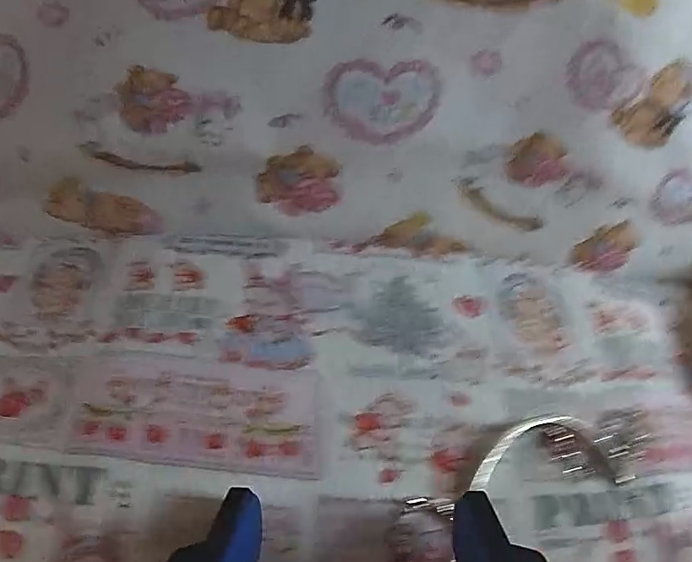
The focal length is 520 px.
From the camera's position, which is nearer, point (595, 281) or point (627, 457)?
point (627, 457)

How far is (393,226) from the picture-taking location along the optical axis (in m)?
0.199

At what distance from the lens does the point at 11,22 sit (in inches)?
4.76

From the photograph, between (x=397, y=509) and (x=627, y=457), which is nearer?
(x=397, y=509)

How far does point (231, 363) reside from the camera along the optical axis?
152 millimetres

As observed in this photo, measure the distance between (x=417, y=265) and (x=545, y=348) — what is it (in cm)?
5.6

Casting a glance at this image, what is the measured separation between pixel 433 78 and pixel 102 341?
13.1 cm

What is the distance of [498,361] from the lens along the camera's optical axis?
17.0 cm

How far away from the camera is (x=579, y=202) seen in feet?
0.616

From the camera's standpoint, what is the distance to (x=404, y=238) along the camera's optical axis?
0.662 feet

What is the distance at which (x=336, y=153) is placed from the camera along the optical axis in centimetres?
17.2

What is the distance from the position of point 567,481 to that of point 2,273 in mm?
214

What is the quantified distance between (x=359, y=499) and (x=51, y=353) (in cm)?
10.6

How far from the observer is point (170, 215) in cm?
18.6

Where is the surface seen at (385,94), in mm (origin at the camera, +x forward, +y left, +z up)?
(156, -12, 59)

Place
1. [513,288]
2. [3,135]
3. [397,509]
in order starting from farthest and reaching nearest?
[513,288], [3,135], [397,509]

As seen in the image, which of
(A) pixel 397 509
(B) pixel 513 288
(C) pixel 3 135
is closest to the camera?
(A) pixel 397 509

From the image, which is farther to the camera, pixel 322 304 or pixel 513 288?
pixel 513 288

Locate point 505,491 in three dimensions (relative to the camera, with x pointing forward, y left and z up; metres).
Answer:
(0.137, -0.047, -0.060)

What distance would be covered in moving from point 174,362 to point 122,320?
2.6 centimetres

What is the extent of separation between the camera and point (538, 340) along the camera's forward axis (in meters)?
0.179

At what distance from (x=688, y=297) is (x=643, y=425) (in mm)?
95

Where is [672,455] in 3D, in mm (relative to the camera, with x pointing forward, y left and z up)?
(150, -117, -58)
